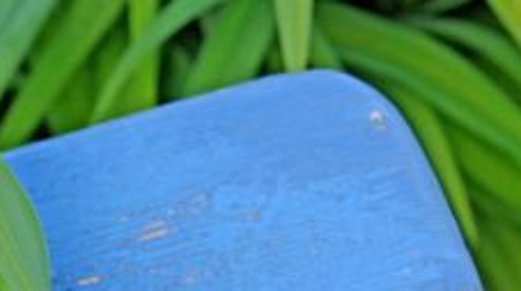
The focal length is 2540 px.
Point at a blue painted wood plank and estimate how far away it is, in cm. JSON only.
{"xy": [251, 250], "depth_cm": 48.8}
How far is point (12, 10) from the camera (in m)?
0.55
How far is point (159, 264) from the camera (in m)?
0.49
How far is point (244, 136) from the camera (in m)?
0.50
